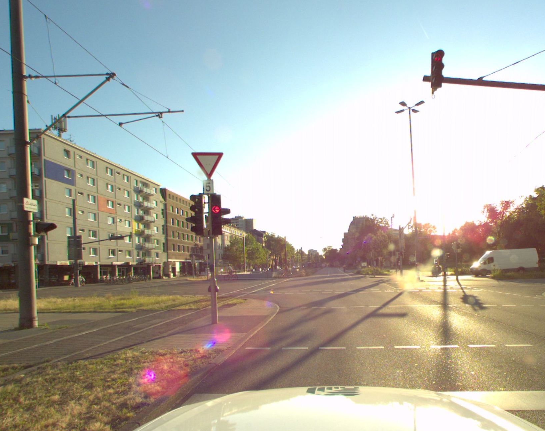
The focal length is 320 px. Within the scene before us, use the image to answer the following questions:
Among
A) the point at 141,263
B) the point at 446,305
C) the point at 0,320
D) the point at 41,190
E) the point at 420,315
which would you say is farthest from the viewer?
the point at 141,263

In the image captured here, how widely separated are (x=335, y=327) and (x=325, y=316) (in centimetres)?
150

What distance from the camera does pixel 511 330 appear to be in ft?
20.1

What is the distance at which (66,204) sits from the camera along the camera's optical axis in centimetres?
5358

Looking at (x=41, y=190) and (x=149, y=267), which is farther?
(x=149, y=267)

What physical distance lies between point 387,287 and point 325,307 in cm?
983

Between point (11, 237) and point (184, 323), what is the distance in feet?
166

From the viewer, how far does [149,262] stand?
7049 centimetres

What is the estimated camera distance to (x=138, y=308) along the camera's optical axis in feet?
44.2

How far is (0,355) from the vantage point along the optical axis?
7091 mm

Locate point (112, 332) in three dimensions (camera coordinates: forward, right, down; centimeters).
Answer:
(865, -395, 296)

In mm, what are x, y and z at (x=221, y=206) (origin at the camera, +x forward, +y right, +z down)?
(9176, -1276, -190)

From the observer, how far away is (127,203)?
67.6m

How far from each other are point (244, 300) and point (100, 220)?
173 feet

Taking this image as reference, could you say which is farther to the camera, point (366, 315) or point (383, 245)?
point (383, 245)

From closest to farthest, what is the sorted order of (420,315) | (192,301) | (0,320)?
1. (420,315)
2. (0,320)
3. (192,301)

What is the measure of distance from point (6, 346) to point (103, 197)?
5835 centimetres

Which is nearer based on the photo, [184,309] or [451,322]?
[451,322]

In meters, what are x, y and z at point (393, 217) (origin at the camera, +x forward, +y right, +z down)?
(70.11, 27.41, 0.22)

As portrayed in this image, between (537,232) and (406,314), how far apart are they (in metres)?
56.2

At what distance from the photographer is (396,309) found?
9.99 m

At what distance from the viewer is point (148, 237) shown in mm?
72979

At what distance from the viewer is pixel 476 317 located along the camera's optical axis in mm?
7812
